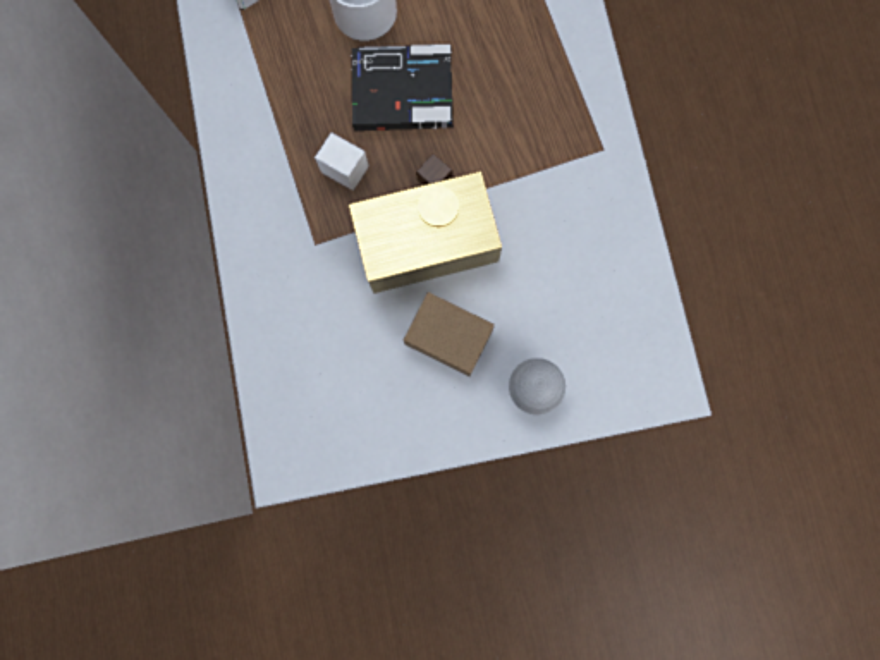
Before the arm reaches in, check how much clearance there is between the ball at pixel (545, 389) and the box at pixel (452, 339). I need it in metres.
0.043 m

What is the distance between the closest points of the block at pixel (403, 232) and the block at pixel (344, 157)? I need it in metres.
0.041 m

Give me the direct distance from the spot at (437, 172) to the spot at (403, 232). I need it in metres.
0.102 m

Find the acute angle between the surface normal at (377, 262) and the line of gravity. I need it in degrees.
0°

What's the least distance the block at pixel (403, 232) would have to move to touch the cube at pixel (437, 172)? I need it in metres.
0.007 m

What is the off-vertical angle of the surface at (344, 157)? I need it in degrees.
89°

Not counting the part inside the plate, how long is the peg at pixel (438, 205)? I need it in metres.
0.007 m

